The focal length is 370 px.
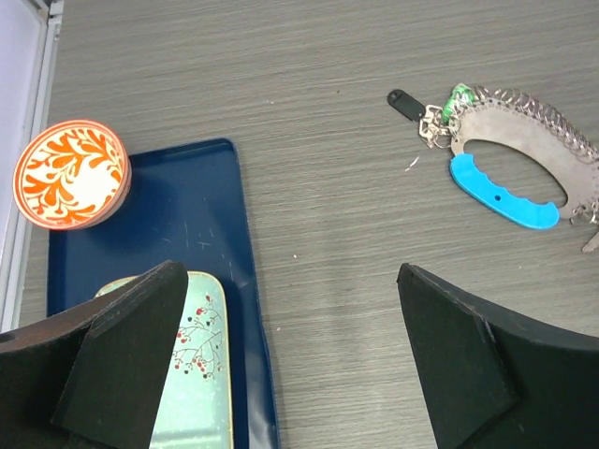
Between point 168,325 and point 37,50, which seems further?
point 37,50

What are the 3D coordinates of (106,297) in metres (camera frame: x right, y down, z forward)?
(-0.054, 0.020, 0.101)

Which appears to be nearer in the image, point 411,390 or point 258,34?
point 411,390

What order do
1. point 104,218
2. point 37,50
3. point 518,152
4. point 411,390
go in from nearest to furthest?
point 411,390 → point 104,218 → point 518,152 → point 37,50

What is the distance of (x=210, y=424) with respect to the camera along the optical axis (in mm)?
312

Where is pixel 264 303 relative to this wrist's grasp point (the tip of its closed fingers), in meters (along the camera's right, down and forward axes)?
(-0.032, 0.057, 0.210)

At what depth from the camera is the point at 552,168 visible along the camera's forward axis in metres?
0.38

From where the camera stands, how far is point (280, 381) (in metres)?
0.34

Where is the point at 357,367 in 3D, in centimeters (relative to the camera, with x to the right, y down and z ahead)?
(5.3, 12.8, 33.5)

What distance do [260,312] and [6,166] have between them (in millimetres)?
370

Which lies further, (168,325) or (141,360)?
(168,325)

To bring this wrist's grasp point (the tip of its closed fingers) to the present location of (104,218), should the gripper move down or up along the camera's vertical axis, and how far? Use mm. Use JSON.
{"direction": "up", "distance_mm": 26}

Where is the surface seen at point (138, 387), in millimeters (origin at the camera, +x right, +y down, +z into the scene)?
(-46, 46, 103)

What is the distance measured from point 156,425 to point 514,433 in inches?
12.83

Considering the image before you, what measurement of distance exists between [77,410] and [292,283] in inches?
11.44

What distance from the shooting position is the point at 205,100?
0.44 meters

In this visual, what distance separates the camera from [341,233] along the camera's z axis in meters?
0.37

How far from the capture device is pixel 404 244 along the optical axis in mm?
366

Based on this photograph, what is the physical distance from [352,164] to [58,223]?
300mm

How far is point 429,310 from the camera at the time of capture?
11.6 centimetres

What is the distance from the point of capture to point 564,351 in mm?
59

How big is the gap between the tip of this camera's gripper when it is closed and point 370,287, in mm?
222

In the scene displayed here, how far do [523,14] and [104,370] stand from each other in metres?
0.56

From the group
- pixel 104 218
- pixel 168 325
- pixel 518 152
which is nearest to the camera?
pixel 168 325

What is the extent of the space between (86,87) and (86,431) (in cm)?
49.1

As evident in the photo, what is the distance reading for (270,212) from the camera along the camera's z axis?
387mm

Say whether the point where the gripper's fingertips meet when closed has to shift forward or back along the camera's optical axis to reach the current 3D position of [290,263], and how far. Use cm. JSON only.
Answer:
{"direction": "forward", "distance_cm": 22.0}
